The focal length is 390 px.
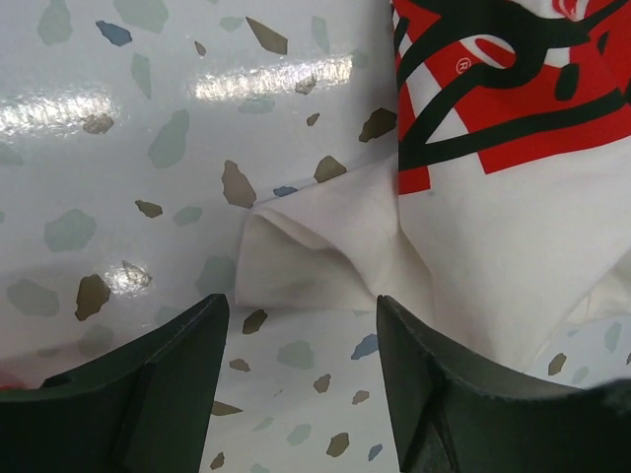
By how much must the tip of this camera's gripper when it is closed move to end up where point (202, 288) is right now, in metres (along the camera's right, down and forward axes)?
(-0.043, -0.003, 0.017)

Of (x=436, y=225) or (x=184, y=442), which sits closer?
(x=184, y=442)

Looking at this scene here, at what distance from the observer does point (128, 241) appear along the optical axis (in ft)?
0.500

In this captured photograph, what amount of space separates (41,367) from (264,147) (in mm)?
129

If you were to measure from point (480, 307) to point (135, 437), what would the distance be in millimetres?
122

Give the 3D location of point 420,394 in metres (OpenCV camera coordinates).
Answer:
(0.022, 0.035, 0.086)

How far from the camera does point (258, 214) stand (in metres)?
0.163

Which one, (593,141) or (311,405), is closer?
(593,141)

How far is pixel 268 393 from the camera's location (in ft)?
0.618

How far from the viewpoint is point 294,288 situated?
0.177 metres

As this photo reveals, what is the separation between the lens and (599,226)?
14.2 cm

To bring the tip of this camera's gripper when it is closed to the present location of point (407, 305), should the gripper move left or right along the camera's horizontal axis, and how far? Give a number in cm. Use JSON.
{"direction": "right", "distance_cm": 5.2}

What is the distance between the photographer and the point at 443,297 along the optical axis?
6.23 inches

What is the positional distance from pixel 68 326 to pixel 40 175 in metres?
0.061

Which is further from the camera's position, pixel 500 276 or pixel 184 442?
pixel 500 276

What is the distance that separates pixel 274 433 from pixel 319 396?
0.097 ft

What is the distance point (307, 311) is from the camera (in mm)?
182

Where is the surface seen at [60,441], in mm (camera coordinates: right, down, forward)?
(-36, 28, 53)

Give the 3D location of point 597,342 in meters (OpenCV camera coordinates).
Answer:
(0.177, 0.066, 0.243)

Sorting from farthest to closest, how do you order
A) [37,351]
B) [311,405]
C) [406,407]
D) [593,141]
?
[311,405], [37,351], [593,141], [406,407]

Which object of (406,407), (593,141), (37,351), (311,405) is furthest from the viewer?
(311,405)

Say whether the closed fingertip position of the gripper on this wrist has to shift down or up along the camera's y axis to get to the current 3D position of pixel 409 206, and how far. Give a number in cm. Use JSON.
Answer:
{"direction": "up", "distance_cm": 3.7}

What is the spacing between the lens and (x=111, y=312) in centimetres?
15.8

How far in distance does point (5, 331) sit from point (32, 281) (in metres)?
0.023

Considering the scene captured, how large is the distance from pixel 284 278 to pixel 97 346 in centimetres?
8.3

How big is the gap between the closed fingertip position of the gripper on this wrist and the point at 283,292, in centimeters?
2.9

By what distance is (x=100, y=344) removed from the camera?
0.525 feet
